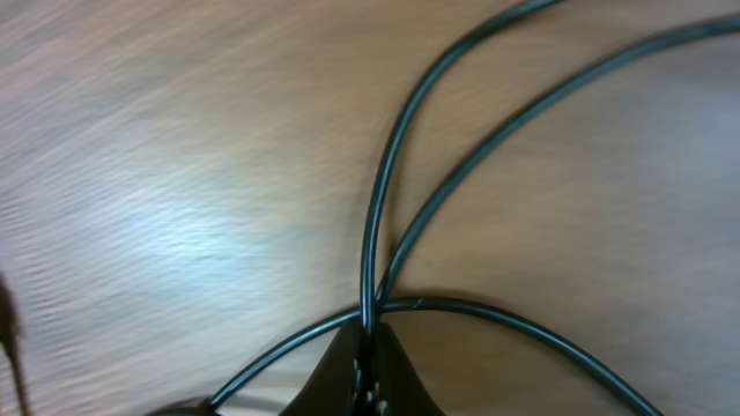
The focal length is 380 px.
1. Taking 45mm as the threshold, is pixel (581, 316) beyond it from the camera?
yes
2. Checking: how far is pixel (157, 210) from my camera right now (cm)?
I'd estimate 11.1cm.
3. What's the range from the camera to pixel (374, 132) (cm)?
It's about 10.1cm away.
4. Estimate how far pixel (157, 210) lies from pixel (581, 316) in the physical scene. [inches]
It's about 4.7in.
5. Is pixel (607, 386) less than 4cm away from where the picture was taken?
no
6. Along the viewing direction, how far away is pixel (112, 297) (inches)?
It's 4.5in away.
